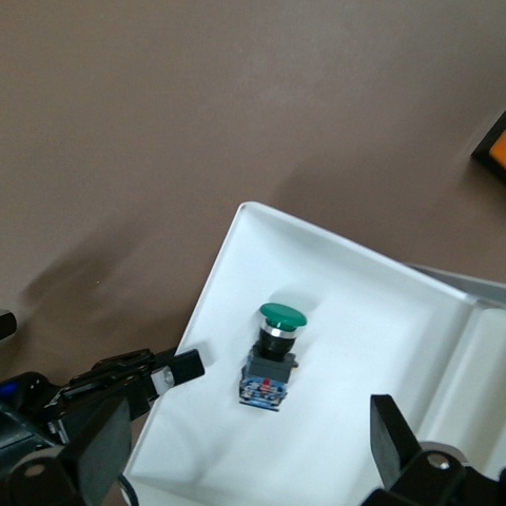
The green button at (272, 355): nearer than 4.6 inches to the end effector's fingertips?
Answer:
Nope.
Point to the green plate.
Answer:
Can't see any green plate.
